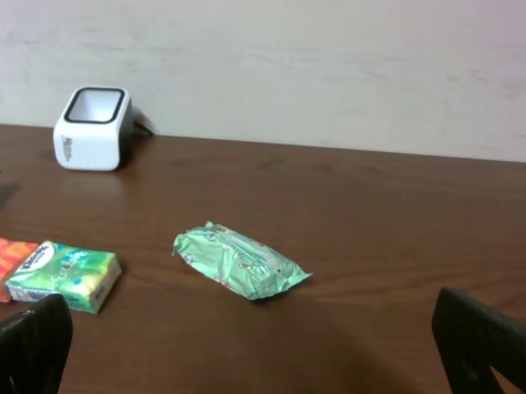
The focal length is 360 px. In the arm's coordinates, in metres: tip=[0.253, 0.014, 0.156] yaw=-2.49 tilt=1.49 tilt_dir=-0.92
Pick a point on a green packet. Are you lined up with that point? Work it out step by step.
Green packet: at (232, 258)
Where the gripper would land, going straight down: below the picture
Error right in the picture ~ -0.007 m
Error up in the picture ~ 0.177 m
Picture right, in the arm's axes = (cos(yaw), sin(yaw)) = (cos(-2.49), sin(-2.49)) = (-0.795, -0.606)
Picture up, in the arm's axes = (-sin(yaw), cos(yaw)) = (0.606, -0.795)
Move = error right * picture right + error up * picture up = -0.007 * (-0.795, -0.606) + 0.177 * (0.606, -0.795) = (0.113, -0.136) m
Goal = tip + move = (0.253, 0.014) + (0.113, -0.136) = (0.366, -0.122) m
Length of the move = sqrt(0.113**2 + (-0.136)**2) = 0.177 m
Lined up (within 0.02 m)? 0.177 >= 0.02, so no
